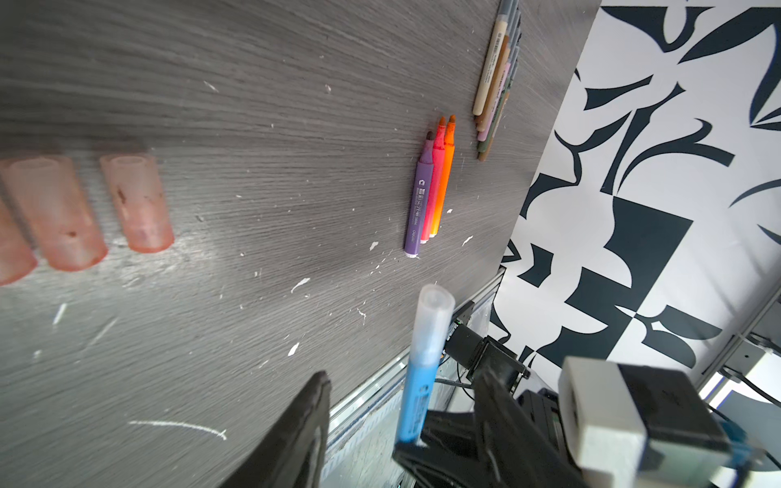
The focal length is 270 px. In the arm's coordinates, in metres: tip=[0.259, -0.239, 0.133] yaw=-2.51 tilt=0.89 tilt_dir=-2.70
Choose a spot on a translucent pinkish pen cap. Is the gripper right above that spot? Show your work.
Translucent pinkish pen cap: at (128, 170)
Spot straight below the gripper: (241, 249)
Error right in the image ≈ -0.028 m
Error up in the image ≈ 0.058 m
Image right, in the arm's axes = (cos(yaw), sin(yaw)) = (cos(-2.51), sin(-2.51)) = (-0.807, -0.590)
Image up, in the arm's axes = (-sin(yaw), cos(yaw)) = (0.590, -0.807)
Move = error right × image right + error up × image up = -0.028 × (-0.807, -0.590) + 0.058 × (0.590, -0.807) = (0.057, -0.030) m
Goal = tip + move = (0.259, -0.239) + (0.057, -0.030) = (0.316, -0.269) m
Length of the move = √(0.057² + (-0.030)²) = 0.064 m
Lined up (within 0.02 m)? 0.064 ≥ 0.02, so no
